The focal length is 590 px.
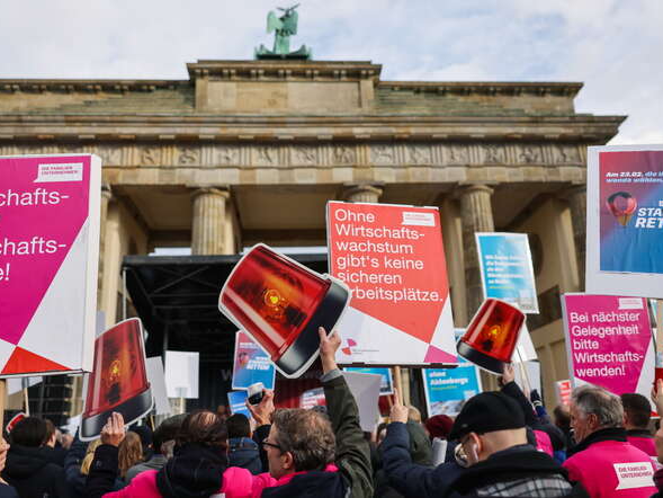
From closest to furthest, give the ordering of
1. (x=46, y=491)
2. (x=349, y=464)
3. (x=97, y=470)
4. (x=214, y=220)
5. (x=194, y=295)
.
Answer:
(x=349, y=464) < (x=97, y=470) < (x=46, y=491) < (x=194, y=295) < (x=214, y=220)

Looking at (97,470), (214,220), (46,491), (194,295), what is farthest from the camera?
(214,220)

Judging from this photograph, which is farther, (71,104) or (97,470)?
(71,104)

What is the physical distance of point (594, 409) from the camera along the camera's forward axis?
11.1 feet

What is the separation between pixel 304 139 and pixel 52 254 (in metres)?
20.4

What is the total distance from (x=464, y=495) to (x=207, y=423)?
4.51 feet

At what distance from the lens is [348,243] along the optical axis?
546cm

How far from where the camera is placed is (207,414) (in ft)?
10.0

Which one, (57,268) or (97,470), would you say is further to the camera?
(57,268)

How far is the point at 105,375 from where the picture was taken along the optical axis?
17.6ft

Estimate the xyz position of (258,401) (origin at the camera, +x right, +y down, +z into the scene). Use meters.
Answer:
(-0.48, 1.00, 3.88)

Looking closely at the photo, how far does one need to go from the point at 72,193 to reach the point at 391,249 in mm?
2797

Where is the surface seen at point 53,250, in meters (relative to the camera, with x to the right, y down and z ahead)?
(-2.03, 0.01, 4.31)

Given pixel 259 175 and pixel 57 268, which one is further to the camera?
pixel 259 175

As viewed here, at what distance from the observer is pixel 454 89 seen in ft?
86.8

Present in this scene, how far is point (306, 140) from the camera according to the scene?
79.6ft

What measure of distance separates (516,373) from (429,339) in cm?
821

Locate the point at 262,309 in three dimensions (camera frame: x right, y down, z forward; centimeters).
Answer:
(-49, 43, 421)

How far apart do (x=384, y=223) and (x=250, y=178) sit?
18.8m

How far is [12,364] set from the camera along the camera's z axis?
403 cm

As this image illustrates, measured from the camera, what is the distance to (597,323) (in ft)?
28.0

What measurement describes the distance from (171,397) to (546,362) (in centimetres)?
1978

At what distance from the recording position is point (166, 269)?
45.9 ft
